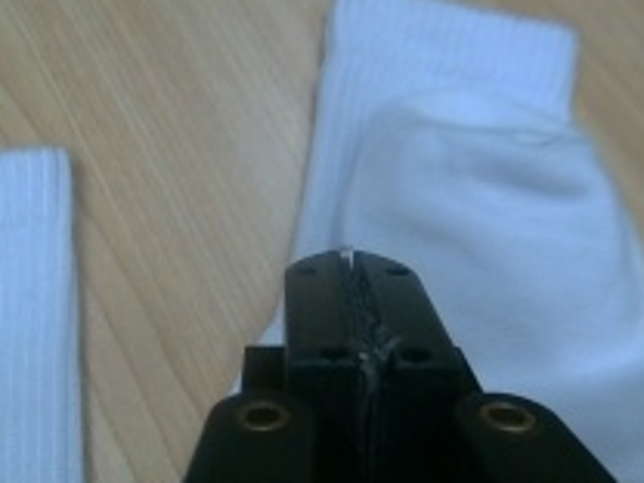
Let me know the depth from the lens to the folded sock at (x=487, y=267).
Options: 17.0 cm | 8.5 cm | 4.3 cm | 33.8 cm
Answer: 17.0 cm
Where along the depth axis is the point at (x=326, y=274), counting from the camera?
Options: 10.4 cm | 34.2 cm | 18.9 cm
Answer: 10.4 cm
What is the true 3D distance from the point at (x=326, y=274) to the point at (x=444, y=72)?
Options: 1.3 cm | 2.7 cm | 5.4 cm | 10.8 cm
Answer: 10.8 cm
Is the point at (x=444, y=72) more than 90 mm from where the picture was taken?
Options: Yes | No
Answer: Yes
